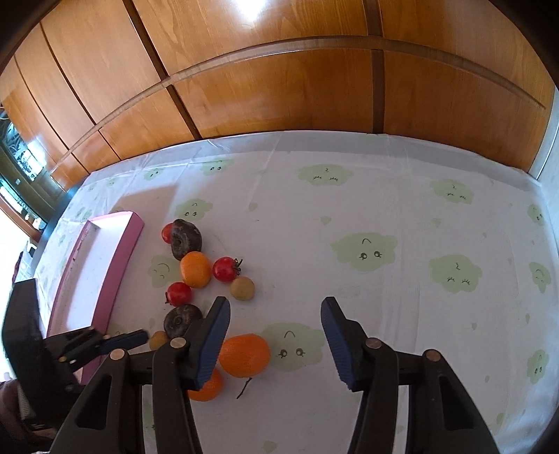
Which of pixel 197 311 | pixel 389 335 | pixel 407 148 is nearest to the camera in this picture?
pixel 389 335

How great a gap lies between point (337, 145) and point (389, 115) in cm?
11.5

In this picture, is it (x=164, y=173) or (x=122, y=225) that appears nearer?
(x=122, y=225)

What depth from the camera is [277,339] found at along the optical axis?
0.581 ft

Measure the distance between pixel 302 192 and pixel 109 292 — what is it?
0.296 metres

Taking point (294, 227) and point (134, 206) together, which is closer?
point (294, 227)

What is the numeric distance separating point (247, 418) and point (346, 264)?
0.566ft

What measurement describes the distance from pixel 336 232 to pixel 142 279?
25.3 centimetres

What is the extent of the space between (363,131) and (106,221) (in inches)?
19.72

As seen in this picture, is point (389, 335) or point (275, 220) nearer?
point (389, 335)

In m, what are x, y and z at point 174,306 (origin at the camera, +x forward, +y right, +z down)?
(0.206, -0.108, 0.068)

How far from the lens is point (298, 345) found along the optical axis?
0.171 meters

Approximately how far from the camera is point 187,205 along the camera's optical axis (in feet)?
0.979

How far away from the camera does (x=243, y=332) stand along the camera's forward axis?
18.7 cm

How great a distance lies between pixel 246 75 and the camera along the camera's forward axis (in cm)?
27.9

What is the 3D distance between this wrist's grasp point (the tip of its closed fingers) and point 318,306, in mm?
70

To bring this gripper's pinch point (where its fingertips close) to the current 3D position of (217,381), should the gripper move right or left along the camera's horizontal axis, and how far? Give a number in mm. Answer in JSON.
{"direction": "left", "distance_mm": 49}

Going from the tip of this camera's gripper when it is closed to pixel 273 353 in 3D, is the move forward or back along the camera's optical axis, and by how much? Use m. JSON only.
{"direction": "forward", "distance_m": 0.042}

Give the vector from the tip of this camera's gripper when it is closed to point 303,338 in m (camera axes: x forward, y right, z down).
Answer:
(0.044, 0.023, 0.046)

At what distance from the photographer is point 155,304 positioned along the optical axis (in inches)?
8.76

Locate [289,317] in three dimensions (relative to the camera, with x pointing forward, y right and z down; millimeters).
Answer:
(185, 13, 67)

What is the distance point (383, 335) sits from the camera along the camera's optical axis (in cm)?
15.6

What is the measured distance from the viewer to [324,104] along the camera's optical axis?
0.296 metres

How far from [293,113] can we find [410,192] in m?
0.238

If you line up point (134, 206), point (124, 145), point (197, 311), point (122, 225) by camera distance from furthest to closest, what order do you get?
point (124, 145) → point (134, 206) → point (122, 225) → point (197, 311)

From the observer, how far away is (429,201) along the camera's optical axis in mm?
208

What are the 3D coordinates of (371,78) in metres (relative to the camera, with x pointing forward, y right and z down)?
(0.227, 0.145, -0.248)
